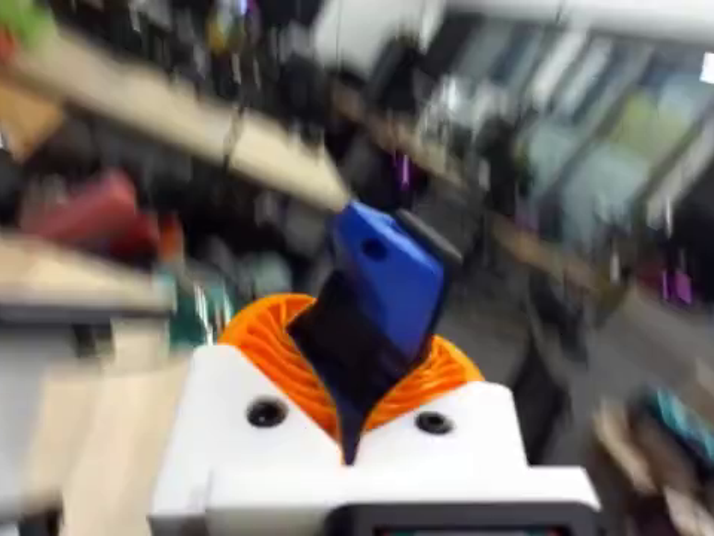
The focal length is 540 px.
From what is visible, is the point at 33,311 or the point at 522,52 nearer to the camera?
the point at 33,311

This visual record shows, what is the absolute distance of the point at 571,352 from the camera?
15.324ft

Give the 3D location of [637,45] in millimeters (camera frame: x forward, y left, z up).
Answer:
(5107, -2577, 2054)

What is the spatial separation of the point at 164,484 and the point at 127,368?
2.170 ft

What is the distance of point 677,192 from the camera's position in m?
4.815

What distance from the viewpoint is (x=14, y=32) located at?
84.14 inches

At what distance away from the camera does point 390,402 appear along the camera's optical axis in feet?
0.504

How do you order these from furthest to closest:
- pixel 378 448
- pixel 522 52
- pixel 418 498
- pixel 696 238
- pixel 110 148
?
pixel 522 52, pixel 696 238, pixel 110 148, pixel 378 448, pixel 418 498

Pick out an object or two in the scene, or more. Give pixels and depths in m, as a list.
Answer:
- screwdriver (387, 283): 0.170 m

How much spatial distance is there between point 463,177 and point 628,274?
1694mm

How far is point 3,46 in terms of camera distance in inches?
79.61

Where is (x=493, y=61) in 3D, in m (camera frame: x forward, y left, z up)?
(5.902, -1.459, 2.222)

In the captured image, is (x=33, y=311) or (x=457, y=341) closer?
(x=33, y=311)

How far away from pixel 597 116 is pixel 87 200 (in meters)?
5.242

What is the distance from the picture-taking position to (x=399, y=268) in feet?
0.552

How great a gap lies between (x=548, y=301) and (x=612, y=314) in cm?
58.5

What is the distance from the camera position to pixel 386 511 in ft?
0.390

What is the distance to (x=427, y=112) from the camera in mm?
5813
